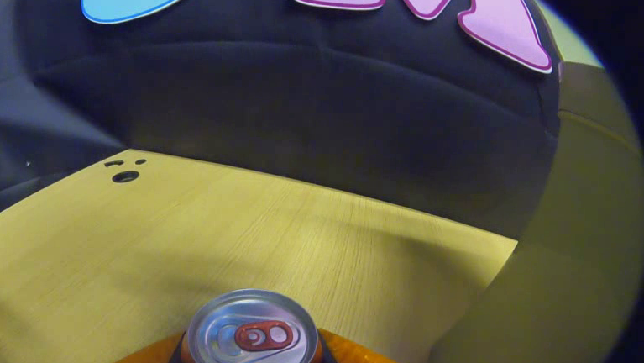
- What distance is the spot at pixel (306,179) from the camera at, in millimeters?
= 478
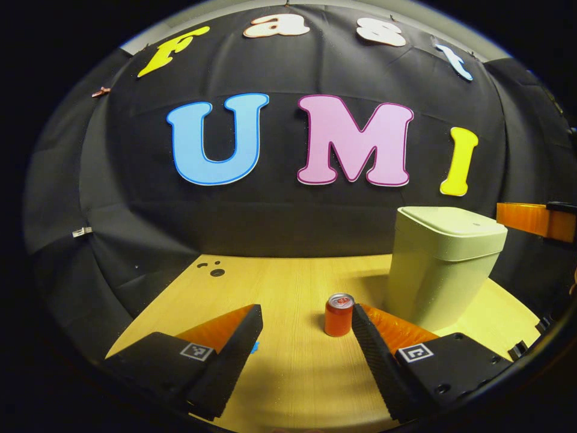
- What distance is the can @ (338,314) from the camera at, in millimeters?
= 303
